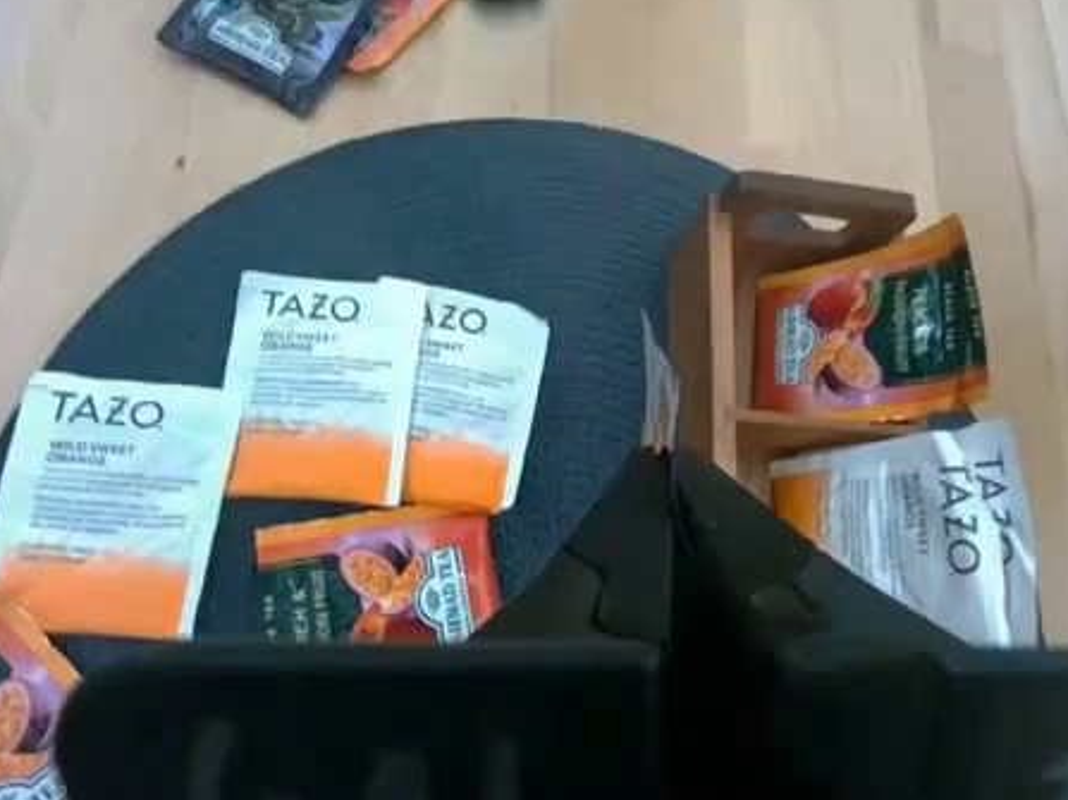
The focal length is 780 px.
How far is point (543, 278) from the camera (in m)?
0.305
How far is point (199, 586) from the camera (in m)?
0.243
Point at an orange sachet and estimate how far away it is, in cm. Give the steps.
Pixel: (866, 325)
Endpoints: (755, 353), (980, 308)
Size in the image = √((980 − 755)² + (353 − 308)²) = 229 px
Actual size ≈ 7.9 cm
Depth = focal length × actual size ÷ size in the image = 780 × 7.9 ÷ 229 = 26.9 cm
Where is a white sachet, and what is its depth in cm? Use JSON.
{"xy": [906, 519], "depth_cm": 24.2}
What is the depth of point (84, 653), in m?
0.233
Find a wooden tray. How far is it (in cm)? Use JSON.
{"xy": [715, 304], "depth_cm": 26.4}
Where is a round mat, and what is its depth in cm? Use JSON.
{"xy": [297, 230], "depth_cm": 29.0}
